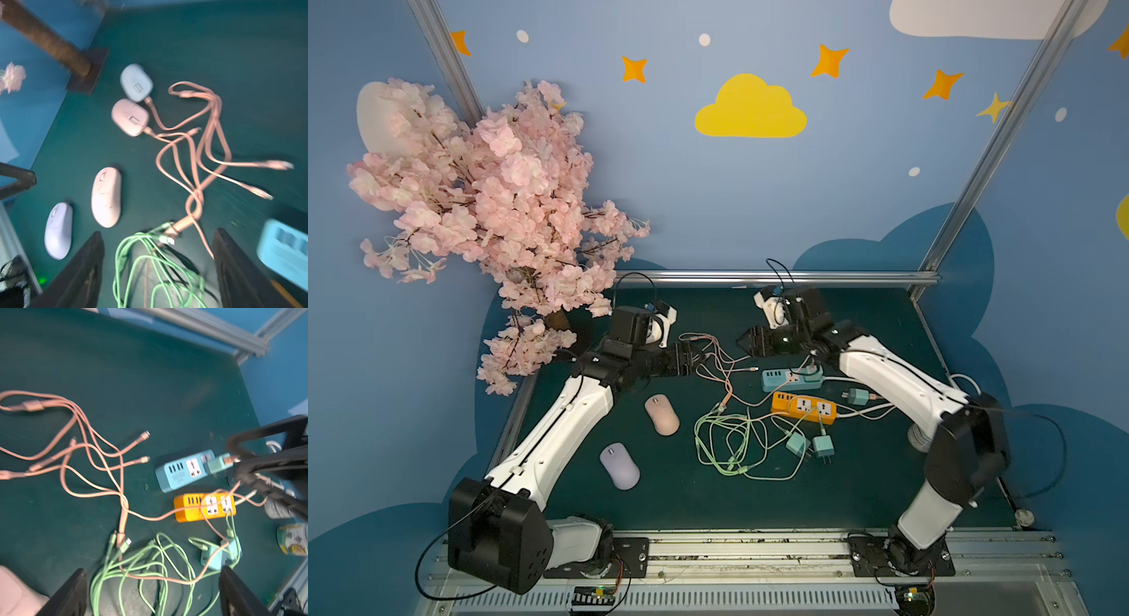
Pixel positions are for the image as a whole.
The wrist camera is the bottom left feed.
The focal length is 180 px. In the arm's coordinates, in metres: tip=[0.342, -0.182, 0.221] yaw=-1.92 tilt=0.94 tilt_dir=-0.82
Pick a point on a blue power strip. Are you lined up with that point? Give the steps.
Blue power strip: at (181, 471)
Spot straight below the gripper: (77, 547)
Offset right in the picture ≈ 0.174 m
Offset up in the picture ≈ 0.125 m
Picture right, in the arm's axes = (cos(yaw), sin(yaw)) = (cos(-1.92), sin(-1.92)) = (-0.342, -0.940)
Picture up, in the arm's axes = (-sin(yaw), cos(yaw)) = (0.940, -0.342)
Move = offset right × picture right + offset up × picture up = 0.174 × (-0.342, -0.940) + 0.125 × (0.940, -0.342) = (0.058, -0.206) m
New position = tip + move = (0.342, -0.182) + (0.058, -0.206) = (0.400, -0.388) m
Distance to move = √(0.058² + (-0.206)²) = 0.214 m
Lined up (within 0.02 m)? 0.214 ≥ 0.02, so no
